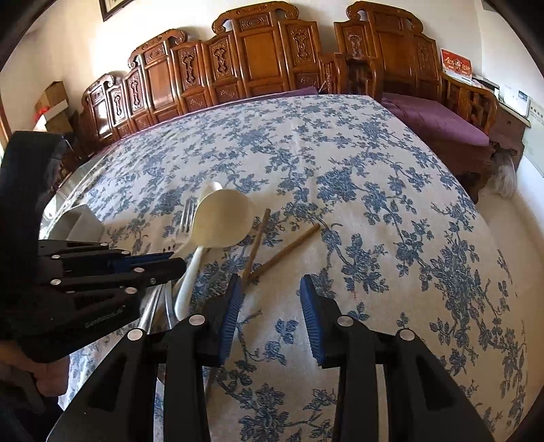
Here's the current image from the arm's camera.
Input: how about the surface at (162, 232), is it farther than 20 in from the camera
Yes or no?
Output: no
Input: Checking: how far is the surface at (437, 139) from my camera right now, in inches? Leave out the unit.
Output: 21.7
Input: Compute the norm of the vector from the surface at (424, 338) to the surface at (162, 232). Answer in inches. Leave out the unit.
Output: 11.5
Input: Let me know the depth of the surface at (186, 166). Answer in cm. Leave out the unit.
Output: 33.8
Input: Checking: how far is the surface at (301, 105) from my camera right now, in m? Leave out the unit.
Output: 0.471
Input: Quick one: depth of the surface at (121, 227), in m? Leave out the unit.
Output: 0.263
